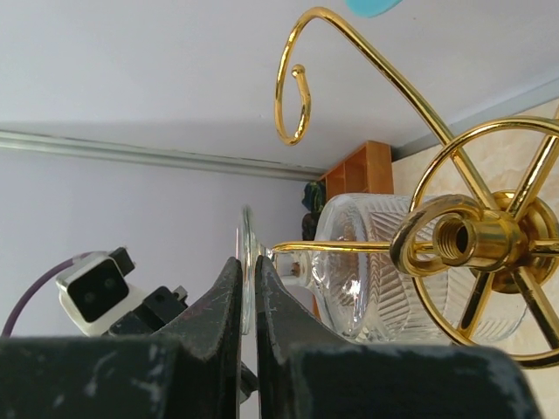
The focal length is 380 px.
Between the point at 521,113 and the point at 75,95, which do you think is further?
the point at 75,95

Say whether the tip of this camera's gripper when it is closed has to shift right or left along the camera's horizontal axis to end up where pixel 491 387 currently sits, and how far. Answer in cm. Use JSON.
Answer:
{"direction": "right", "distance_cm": 2.9}

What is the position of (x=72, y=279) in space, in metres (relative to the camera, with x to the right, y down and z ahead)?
(-0.157, 0.053, 0.277)

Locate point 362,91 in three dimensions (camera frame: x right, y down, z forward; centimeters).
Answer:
(11.2, -16.0, 51.5)

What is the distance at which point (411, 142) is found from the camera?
66.6cm

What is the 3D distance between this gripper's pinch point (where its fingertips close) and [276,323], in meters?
0.067

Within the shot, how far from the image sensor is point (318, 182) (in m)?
0.866

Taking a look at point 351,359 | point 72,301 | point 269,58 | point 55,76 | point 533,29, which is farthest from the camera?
point 55,76

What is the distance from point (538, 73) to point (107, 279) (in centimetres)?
49.9

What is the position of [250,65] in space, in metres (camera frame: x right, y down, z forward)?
(-0.036, -0.176, 0.460)

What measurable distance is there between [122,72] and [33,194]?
41.0 centimetres

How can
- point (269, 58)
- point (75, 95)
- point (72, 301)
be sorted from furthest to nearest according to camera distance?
point (75, 95) → point (269, 58) → point (72, 301)

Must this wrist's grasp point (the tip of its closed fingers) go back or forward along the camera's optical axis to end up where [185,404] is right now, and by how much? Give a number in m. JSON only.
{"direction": "back", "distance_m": 0.109}

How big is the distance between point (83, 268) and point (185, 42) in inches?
10.71

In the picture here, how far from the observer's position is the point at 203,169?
0.842 metres

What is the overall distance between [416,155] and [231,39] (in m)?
0.368

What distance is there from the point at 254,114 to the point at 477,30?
0.333 m

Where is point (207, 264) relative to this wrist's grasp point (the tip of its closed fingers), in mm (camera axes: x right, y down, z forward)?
(-148, 99, 678)

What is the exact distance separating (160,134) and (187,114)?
12.3cm

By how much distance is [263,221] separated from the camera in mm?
877

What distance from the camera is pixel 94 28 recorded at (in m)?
0.394

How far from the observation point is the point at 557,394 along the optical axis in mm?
387

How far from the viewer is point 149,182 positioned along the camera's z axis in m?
0.807

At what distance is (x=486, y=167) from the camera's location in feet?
1.627

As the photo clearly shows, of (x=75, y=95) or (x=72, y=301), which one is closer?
(x=72, y=301)

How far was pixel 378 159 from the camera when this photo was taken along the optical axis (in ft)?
2.266

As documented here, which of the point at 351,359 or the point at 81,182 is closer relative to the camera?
the point at 351,359
